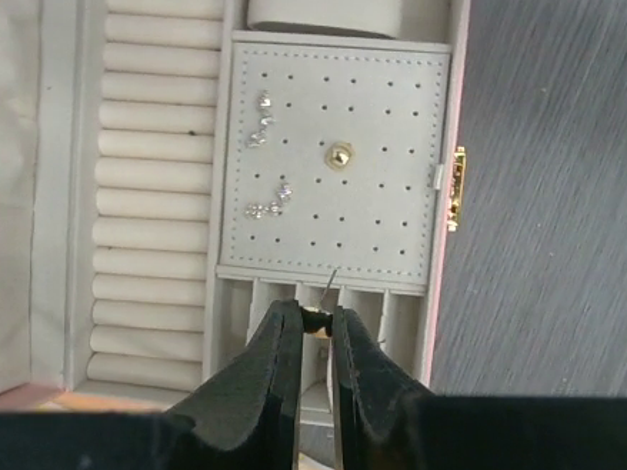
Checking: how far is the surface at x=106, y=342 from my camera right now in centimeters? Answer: ~27.3 cm
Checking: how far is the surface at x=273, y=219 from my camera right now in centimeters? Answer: ~25.6 cm
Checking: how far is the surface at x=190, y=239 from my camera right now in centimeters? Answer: ~26.6 cm
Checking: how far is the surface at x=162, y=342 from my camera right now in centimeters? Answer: ~27.2 cm
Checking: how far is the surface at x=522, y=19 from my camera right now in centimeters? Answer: ~31.0 cm
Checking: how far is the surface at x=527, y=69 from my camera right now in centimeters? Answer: ~31.2 cm
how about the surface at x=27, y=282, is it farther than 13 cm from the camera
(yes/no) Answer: Yes
